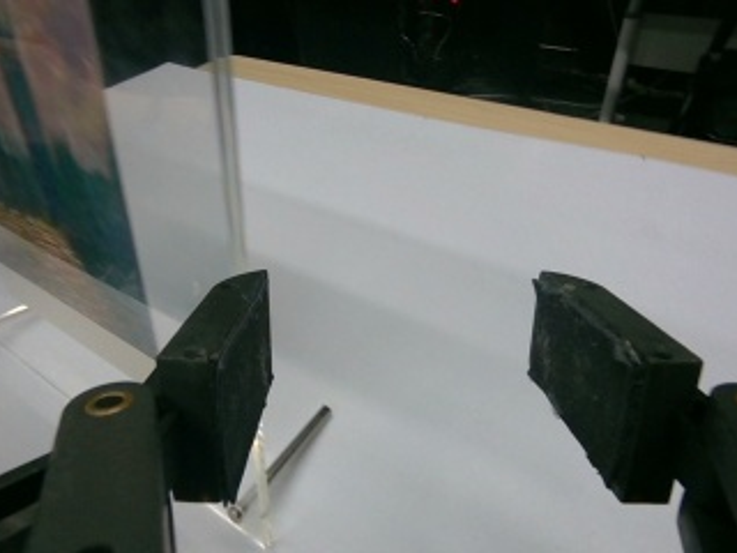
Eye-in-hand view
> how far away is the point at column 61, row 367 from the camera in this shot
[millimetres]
300 mm
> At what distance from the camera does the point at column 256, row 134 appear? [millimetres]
507 mm
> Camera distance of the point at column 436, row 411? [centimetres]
26.1 cm
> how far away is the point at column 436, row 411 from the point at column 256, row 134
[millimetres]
359 mm
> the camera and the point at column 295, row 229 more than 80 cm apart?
nope
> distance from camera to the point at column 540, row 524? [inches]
8.5 in
